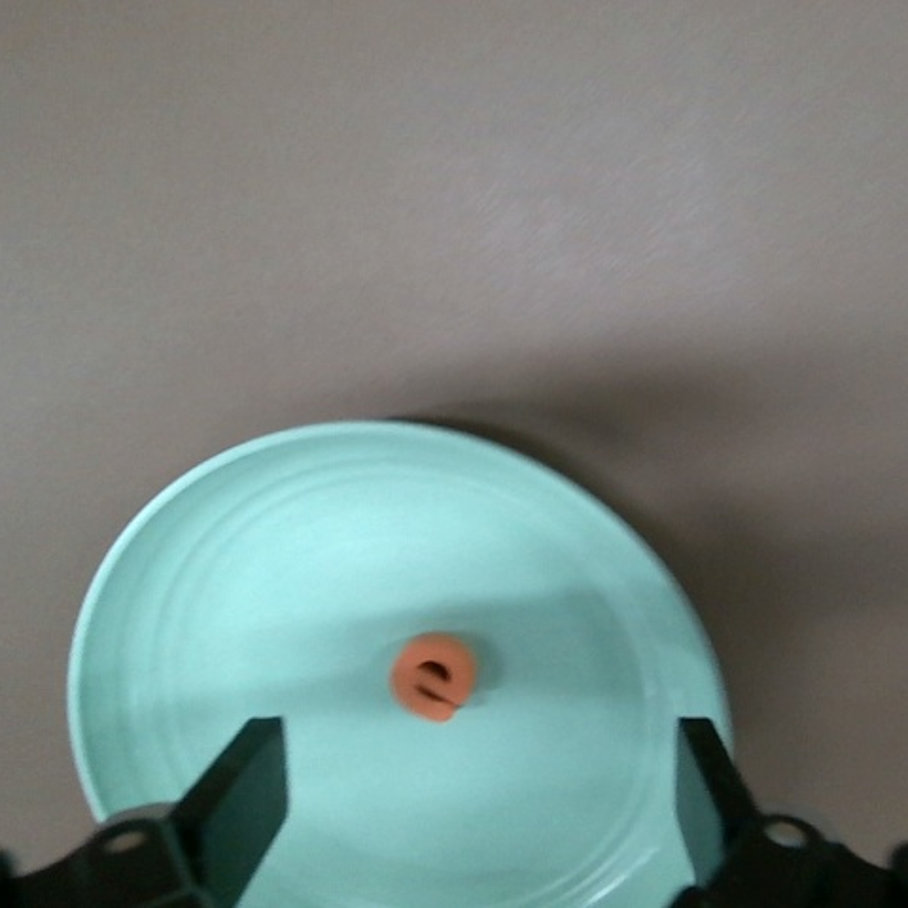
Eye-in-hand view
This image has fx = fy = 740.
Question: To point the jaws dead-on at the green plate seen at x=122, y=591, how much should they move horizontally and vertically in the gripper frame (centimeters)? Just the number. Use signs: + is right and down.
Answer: -11.0, -1.9

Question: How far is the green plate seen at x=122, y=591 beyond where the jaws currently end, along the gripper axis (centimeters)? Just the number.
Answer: 5.3

